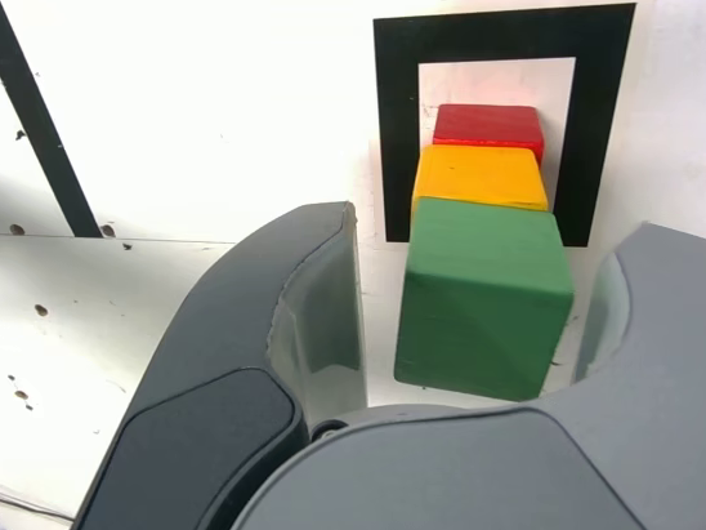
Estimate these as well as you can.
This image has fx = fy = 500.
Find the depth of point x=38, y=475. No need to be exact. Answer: 49 cm
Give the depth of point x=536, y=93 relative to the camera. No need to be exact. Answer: 20 cm
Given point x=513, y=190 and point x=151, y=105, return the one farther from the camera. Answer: point x=151, y=105
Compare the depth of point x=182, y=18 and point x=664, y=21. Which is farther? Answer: point x=182, y=18
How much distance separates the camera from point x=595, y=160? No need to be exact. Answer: 22 cm
